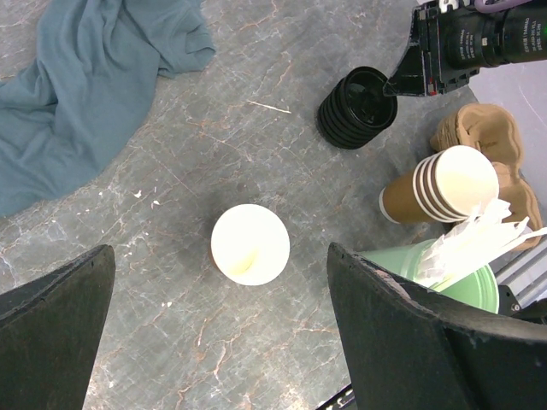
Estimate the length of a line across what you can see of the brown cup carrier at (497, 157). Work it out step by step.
Actual size: about 16.6 cm
Opposite edges: (455, 113), (536, 198)
Size in the image = sqrt((536 - 455)^2 + (198 - 113)^2) = 117 px
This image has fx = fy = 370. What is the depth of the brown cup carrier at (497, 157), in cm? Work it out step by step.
Distance = focal length * actual size / size in the image = 370 * 16.6 / 117 = 52.5 cm
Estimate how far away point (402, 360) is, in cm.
8.5
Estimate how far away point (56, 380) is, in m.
0.096
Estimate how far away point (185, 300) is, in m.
0.461
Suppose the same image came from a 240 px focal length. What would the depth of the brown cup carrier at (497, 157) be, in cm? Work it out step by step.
Distance = focal length * actual size / size in the image = 240 * 16.6 / 117 = 34.1 cm
